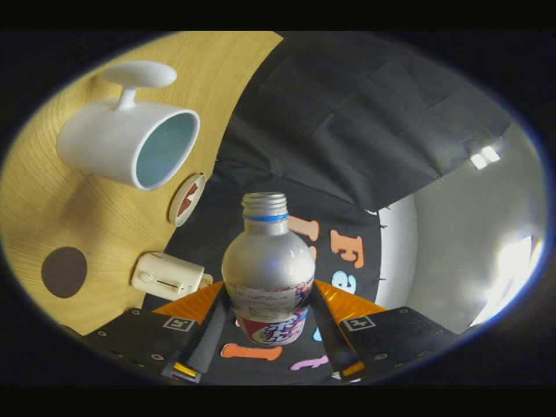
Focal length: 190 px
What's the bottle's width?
58 millimeters
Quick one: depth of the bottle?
102 millimeters
